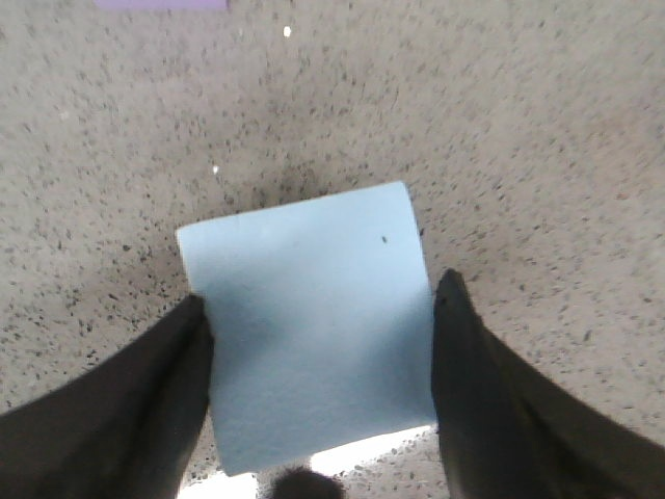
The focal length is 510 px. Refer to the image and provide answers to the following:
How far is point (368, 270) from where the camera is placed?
0.121 m

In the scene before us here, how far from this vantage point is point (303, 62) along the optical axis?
0.817 feet

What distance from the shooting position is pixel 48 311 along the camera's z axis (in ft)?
0.726

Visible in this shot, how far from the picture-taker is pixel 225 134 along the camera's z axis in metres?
0.240

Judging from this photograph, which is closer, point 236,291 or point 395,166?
point 236,291

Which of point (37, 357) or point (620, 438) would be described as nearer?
point (620, 438)

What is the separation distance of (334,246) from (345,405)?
0.037m

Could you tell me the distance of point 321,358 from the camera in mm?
117

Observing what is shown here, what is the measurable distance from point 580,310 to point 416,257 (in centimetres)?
15.6

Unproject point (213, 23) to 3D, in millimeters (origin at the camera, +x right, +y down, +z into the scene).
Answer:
(-58, -98, 248)

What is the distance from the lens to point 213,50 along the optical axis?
0.246 meters

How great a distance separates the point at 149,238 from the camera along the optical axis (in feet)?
0.754

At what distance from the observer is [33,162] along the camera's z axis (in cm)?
23.1

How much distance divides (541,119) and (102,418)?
243 millimetres

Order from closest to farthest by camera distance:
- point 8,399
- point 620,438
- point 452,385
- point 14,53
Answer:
point 620,438 → point 452,385 → point 8,399 → point 14,53

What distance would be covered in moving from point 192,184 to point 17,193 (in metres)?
0.076

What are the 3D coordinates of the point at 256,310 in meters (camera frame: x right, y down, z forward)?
(-0.018, 0.019, 0.117)

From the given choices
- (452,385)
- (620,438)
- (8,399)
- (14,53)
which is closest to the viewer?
(620,438)

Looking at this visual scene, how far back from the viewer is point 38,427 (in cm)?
6.7

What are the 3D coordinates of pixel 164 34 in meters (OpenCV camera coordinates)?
(-0.080, -0.091, 0.245)

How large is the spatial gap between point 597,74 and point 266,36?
168mm

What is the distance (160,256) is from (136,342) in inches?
5.63

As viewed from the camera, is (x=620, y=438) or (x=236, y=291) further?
(x=236, y=291)
